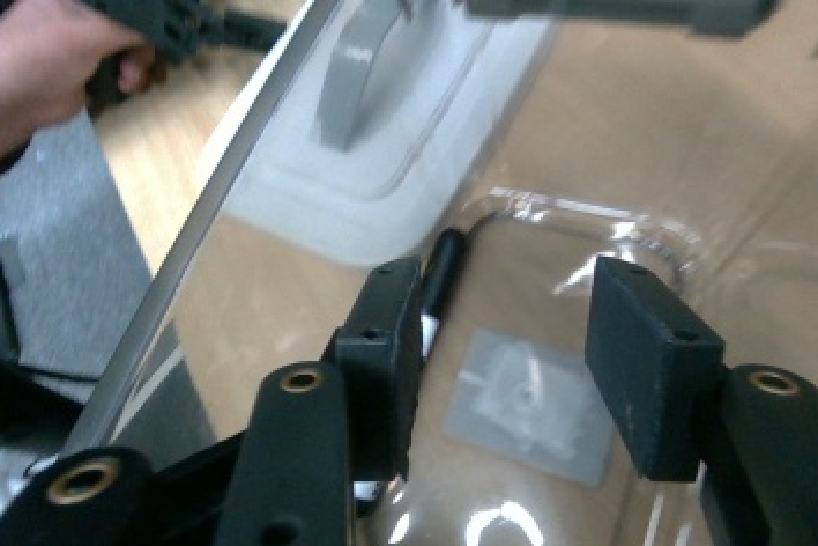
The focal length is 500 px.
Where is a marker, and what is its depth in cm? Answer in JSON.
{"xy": [437, 276], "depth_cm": 24.1}
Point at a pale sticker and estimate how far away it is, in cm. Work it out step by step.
Location: (530, 417)
Endpoints: (519, 458), (553, 350)
Size in pixels = √((553 − 519)² + (458 − 350)²) = 113 px
Physical size ≈ 4.9 cm
Distance from the camera = focal length × physical size / size in pixels = 500 × 4.9 / 113 = 21.7 cm
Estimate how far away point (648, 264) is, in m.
0.234
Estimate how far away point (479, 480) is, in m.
0.215
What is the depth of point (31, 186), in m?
1.329
